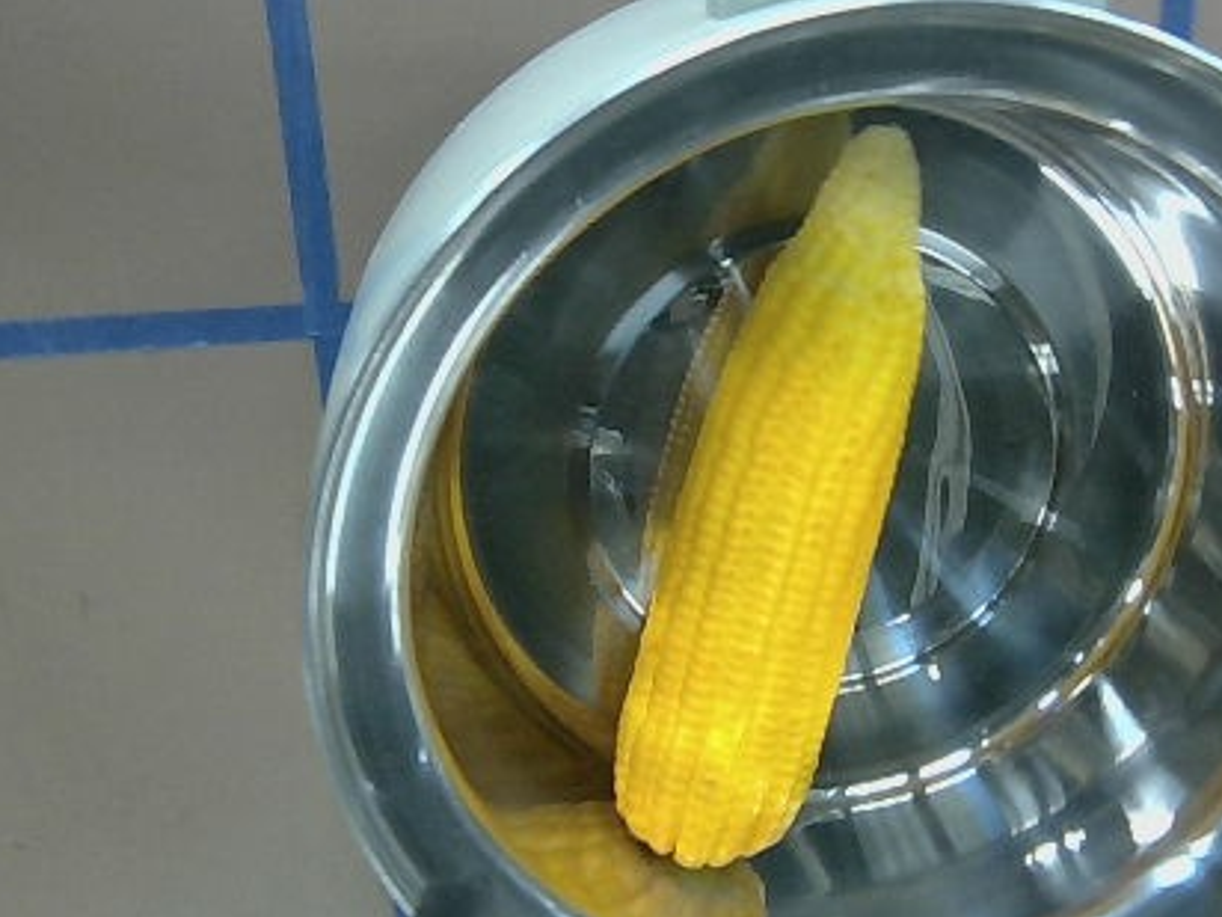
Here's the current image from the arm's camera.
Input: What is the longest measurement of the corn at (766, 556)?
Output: 174 millimeters.
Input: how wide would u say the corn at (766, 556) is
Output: 45 millimeters.
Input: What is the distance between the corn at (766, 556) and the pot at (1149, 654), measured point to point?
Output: 107 millimeters.
